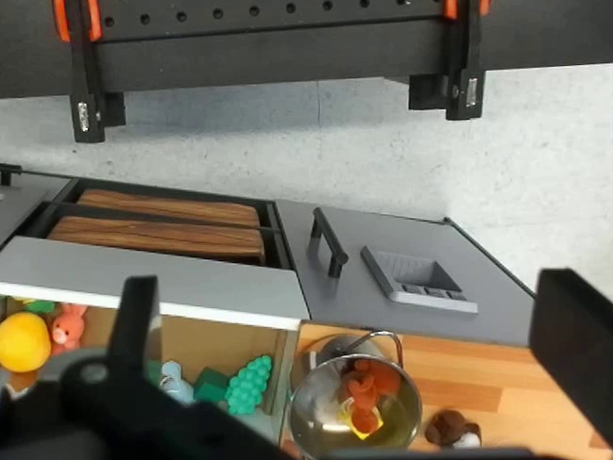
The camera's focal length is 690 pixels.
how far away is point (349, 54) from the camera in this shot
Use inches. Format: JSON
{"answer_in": 19.7}
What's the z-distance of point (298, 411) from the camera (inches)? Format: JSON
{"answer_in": 27.6}
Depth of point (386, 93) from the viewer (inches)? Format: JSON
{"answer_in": 46.7}
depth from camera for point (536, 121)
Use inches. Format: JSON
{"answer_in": 48.6}
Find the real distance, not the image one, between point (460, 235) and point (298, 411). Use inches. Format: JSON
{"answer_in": 22.2}
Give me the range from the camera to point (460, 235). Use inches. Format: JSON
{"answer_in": 46.0}
